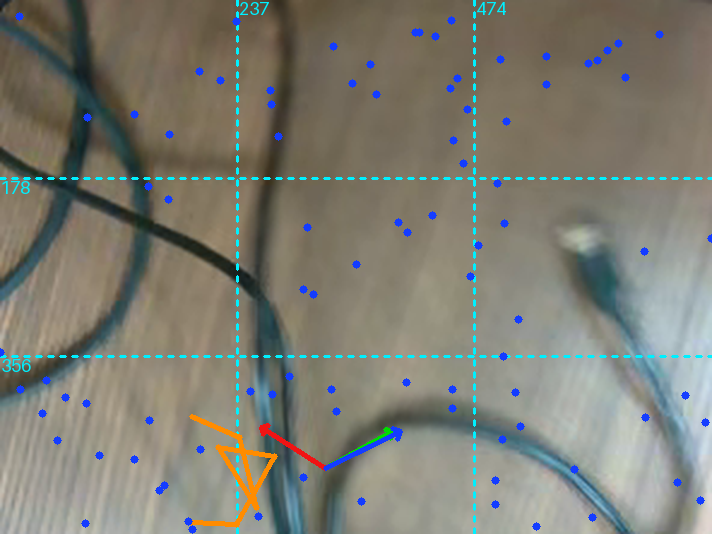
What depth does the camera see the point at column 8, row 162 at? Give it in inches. About 8.3 inches
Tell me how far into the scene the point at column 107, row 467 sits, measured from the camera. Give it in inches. About 8.4 inches
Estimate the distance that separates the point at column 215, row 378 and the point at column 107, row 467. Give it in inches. About 1.6 inches
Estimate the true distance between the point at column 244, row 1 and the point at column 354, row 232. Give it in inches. About 2.8 inches
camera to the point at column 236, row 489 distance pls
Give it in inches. About 8.5 inches
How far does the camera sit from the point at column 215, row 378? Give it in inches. About 8.5 inches
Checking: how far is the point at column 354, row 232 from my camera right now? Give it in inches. About 8.8 inches
